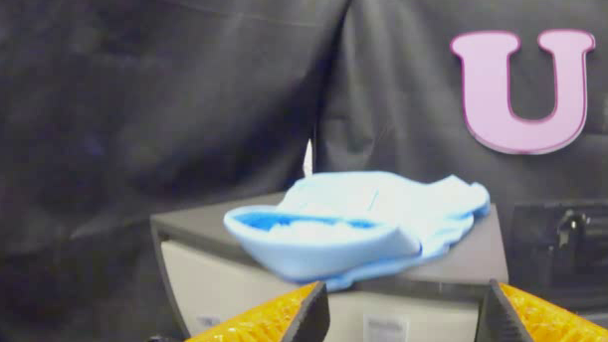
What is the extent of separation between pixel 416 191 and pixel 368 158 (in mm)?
343

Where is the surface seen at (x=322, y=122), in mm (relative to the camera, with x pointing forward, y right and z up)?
(805, 44, 136)

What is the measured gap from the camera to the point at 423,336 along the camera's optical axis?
0.656ft

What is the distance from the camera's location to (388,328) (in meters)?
0.21

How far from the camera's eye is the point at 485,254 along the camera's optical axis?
0.23 metres

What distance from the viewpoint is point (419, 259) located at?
21.7 cm

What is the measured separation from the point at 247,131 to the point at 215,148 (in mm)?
81

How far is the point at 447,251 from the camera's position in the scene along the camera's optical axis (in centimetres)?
24.1

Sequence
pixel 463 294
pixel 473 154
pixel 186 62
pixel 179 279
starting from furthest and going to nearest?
pixel 473 154 → pixel 186 62 → pixel 179 279 → pixel 463 294

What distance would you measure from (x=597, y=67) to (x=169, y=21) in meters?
0.85

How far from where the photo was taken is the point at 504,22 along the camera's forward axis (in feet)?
1.84

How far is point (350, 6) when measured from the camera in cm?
74.5

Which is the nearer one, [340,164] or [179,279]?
[179,279]

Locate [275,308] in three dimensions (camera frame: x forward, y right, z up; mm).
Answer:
(126, -16, -65)

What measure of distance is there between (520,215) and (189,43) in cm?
65.1

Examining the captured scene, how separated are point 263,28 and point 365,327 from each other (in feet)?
2.04

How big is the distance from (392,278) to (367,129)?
0.60m

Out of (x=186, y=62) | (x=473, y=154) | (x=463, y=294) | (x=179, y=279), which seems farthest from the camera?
(x=473, y=154)

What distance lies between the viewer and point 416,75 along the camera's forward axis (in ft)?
2.31

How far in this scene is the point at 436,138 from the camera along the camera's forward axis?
0.70 m

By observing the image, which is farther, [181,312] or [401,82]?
[401,82]

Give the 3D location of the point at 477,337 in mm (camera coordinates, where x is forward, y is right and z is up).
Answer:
(178, 109, -139)

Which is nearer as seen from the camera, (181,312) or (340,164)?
(181,312)
